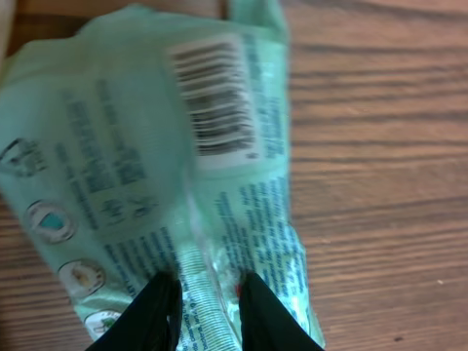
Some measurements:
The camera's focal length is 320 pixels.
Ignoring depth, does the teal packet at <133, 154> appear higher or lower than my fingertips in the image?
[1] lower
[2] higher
2
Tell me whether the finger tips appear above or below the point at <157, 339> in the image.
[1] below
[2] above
2
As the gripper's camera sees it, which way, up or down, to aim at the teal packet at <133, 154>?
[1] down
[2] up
2
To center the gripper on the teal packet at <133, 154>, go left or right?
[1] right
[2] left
2
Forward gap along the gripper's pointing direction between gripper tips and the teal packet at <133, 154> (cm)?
1.4 centimeters
